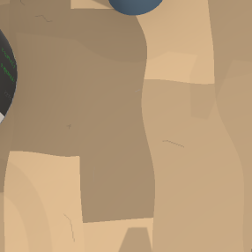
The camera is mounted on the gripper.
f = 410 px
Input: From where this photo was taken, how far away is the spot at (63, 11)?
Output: 219 mm.
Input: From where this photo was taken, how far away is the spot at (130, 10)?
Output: 210 mm.
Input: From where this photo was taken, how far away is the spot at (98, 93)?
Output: 199 mm.
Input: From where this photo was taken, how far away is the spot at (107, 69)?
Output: 204 mm.
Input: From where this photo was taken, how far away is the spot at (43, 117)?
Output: 198 mm.
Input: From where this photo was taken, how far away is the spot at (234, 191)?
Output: 176 mm.
